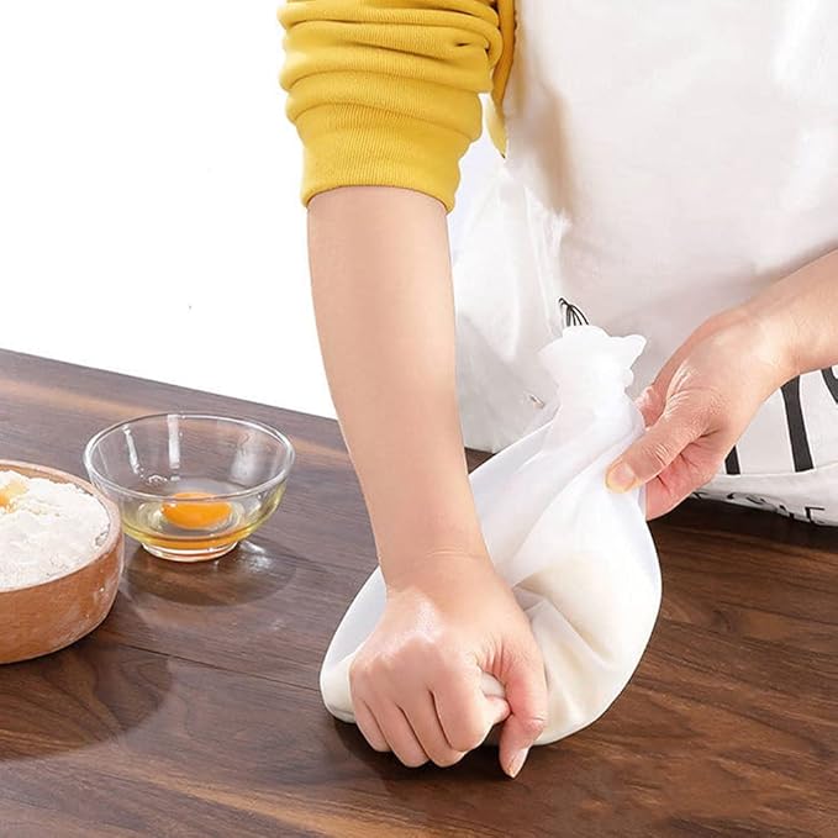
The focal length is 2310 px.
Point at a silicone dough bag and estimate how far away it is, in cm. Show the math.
Pixel: (557, 541)
Edges: (501, 692), (627, 337)
Span in pixels = sqrt((627 - 501)^2 + (692 - 337)^2) = 377 px
True span ≈ 20.9 cm
Depth = focal length * true span / span in pixels = 2310 * 20.9 / 377 = 128.1 cm
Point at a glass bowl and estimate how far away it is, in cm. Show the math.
Pixel: (190, 480)
Edges: (89, 473), (284, 485)
Span in pixels = sqrt((284 - 89)^2 + (485 - 473)^2) = 195 px
True span ≈ 12.6 cm
Depth = focal length * true span / span in pixels = 2310 * 12.6 / 195 = 149.3 cm
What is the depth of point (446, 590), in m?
1.27
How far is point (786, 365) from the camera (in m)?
1.36
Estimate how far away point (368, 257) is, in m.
1.37
